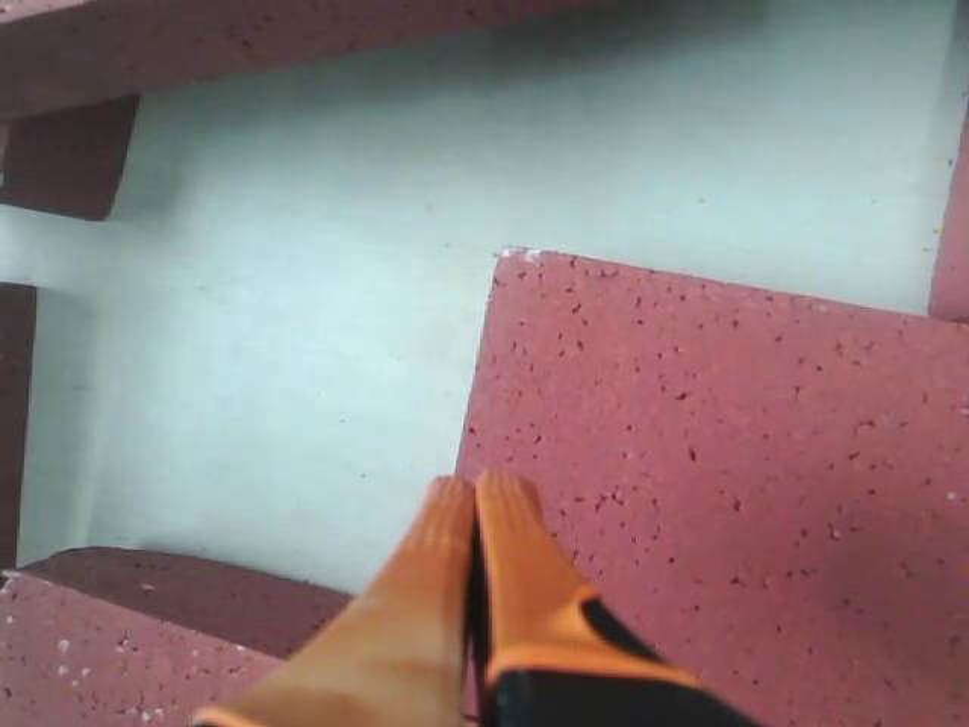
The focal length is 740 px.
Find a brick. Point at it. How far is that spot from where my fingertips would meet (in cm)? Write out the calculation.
Where the fingertips would meet: at (478, 529), depth ≈ 12.0 cm
Brick: at (745, 455), depth ≈ 17.5 cm
Ahead = object depth - fingertip depth = 17.5 - 12.0 = 5.5 cm
Right of the fingertips ≈ 6.2 cm
Down from the fingertips ≈ -0.3 cm
Distance = √(ahead² + right² + down²) = √(5.5² + 6.2² + (-0.3)²) = 8.3 cm
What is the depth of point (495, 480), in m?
0.114
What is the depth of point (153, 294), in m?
0.265
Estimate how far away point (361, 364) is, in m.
0.249
